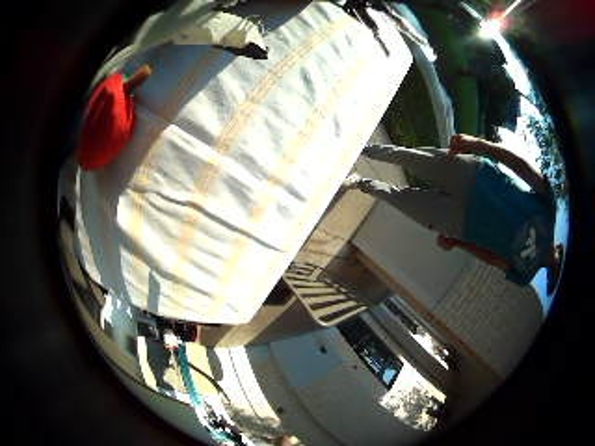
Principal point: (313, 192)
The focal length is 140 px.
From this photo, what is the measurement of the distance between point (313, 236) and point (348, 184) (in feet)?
1.90

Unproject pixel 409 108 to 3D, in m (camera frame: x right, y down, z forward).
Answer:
(1.217, -1.170, 1.250)

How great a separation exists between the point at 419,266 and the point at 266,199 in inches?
58.85

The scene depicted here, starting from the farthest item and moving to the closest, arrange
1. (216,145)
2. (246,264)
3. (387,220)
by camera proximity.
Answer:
1. (387,220)
2. (246,264)
3. (216,145)

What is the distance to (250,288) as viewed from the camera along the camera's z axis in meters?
0.19

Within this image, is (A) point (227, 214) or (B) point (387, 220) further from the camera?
(B) point (387, 220)

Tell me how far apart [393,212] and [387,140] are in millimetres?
795

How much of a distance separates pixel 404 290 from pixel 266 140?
5.306 ft

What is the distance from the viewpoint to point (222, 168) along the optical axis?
0.382 feet

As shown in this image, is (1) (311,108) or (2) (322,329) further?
(2) (322,329)

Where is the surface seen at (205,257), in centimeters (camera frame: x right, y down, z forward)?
(-12.7, 6.4, 13.8)

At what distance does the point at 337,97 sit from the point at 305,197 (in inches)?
5.22

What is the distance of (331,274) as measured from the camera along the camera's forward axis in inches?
71.52

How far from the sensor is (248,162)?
0.418 feet

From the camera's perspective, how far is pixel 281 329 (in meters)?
2.02

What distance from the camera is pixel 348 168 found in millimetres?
195

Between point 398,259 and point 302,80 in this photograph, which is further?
point 398,259

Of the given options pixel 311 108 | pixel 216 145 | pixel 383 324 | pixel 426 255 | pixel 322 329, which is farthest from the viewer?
pixel 383 324

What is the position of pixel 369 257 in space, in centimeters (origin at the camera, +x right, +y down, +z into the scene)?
(66.3, 59.3, 145.6)

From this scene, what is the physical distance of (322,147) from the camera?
161 mm

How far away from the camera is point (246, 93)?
0.10m

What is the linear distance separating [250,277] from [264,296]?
0.218 ft

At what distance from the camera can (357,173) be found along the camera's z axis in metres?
1.25
